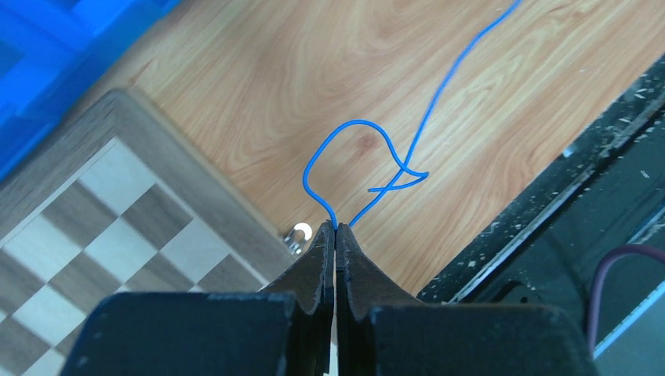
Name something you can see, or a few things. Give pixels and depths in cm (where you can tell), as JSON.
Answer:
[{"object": "chessboard", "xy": [95, 235], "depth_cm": 20.1}, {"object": "blue cable", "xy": [443, 87]}, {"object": "table", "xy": [235, 63], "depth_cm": 22.2}]

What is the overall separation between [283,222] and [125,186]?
0.330 ft

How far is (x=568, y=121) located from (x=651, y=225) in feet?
0.392

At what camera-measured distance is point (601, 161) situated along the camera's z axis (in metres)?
0.277

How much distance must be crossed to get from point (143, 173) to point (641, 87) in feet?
1.236

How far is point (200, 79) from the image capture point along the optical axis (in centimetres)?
22.1

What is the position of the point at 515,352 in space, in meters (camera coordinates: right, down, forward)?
(0.016, 0.015, 0.031)

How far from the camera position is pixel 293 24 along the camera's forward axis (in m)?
0.224

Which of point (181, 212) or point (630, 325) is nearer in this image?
point (181, 212)

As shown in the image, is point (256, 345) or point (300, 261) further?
point (300, 261)

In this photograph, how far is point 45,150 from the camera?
0.190 meters

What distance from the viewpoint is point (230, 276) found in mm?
217

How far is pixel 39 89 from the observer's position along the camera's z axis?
0.160 m

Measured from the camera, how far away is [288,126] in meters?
0.234

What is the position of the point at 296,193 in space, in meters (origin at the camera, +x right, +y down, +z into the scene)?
(-0.030, 0.001, 0.242)

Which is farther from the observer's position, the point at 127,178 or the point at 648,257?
the point at 648,257

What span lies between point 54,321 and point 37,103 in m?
0.132

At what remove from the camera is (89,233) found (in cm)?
20.0
